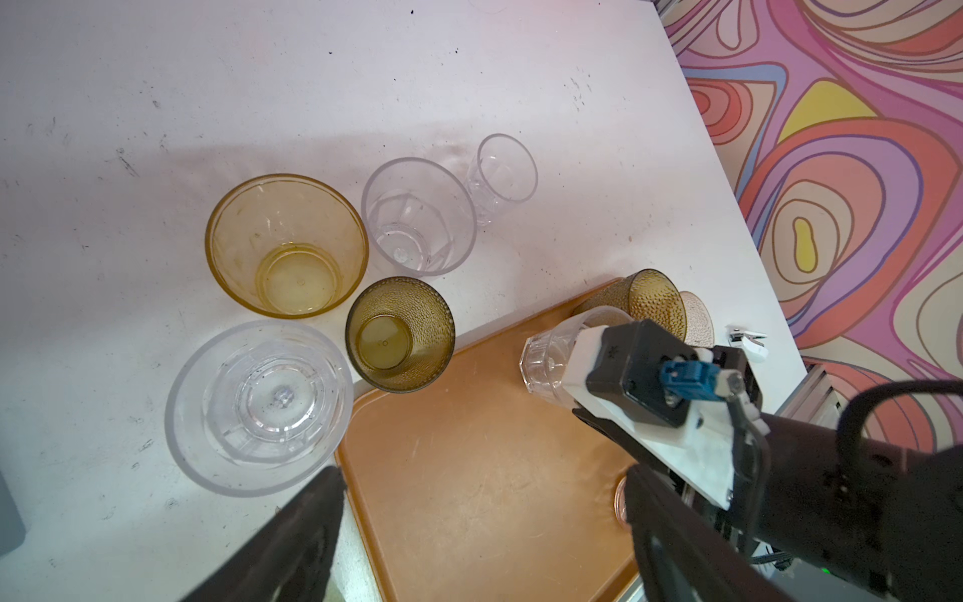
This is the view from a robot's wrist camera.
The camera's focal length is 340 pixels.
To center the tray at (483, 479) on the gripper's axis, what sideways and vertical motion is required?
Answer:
Shift 0.2 cm to the right and 18.8 cm down.
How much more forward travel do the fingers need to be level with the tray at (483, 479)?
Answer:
About 14.1 cm, forward only.
